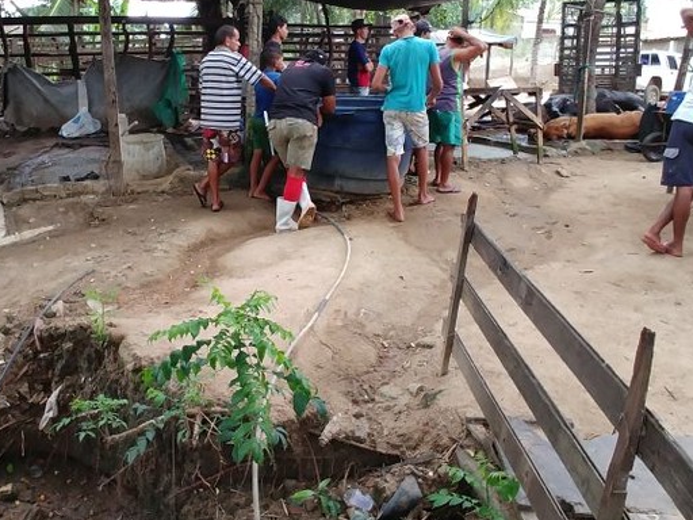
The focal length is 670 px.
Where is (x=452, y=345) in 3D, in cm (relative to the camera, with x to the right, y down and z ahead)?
(54, 45, 369)

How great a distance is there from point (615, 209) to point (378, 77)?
2.63m

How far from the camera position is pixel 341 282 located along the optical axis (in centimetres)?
481

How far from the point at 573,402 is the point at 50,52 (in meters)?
10.4

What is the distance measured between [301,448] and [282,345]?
2.27ft

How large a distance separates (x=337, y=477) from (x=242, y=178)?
477cm

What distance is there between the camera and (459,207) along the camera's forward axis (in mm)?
6599

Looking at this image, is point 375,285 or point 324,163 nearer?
point 375,285

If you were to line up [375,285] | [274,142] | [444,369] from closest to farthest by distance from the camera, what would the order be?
[444,369]
[375,285]
[274,142]

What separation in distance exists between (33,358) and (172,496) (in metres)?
1.41

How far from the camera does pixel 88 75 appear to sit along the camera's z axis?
390 inches

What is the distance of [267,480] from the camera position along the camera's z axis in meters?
3.53

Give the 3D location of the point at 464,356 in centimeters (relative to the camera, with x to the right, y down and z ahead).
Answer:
(55, 46, 334)

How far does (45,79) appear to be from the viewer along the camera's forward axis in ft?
33.7

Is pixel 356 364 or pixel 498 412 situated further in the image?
pixel 356 364

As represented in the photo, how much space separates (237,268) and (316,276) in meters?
0.67

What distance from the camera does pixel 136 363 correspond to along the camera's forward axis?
385cm

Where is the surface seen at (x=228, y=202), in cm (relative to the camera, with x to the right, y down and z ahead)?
(-126, -61, 690)

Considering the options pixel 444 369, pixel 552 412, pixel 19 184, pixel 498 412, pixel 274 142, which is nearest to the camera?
pixel 552 412

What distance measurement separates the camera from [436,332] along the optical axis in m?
4.38

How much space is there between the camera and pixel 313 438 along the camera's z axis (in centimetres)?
350

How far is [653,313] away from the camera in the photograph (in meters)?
4.55
